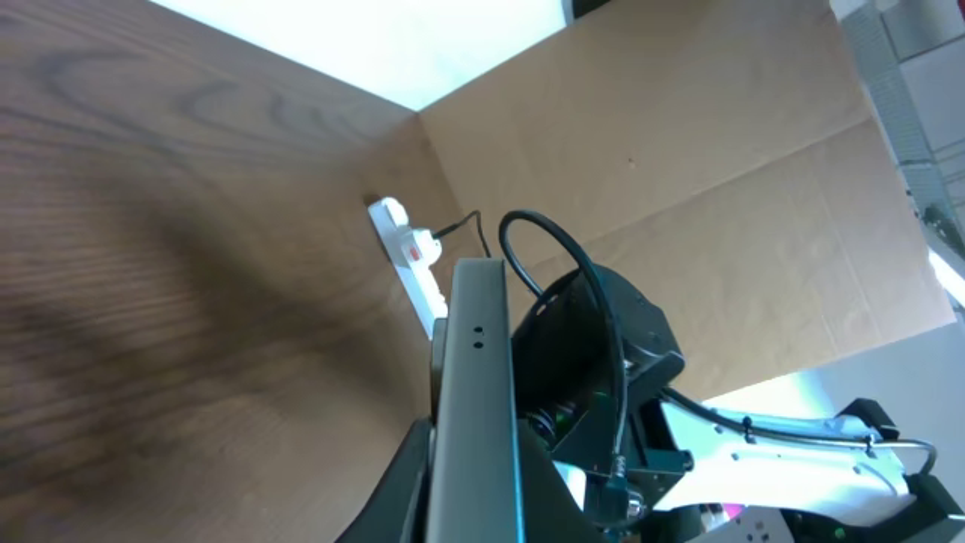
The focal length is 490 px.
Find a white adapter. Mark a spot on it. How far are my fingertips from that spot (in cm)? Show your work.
Where the fingertips would meet: at (481, 446), depth ≈ 9.5 cm
White adapter: at (413, 249), depth ≈ 65.9 cm
Forward = object depth - fingertip depth = 65.9 - 9.5 = 56.4 cm
Right of the fingertips ≈ -9.7 cm
Down from the fingertips ≈ -6.5 cm
Distance = √(forward² + right² + down²) = √(56.4² + (-9.7)² + (-6.5)²) = 57.6 cm
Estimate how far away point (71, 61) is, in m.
0.340
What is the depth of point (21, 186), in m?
0.277
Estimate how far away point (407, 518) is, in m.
0.061
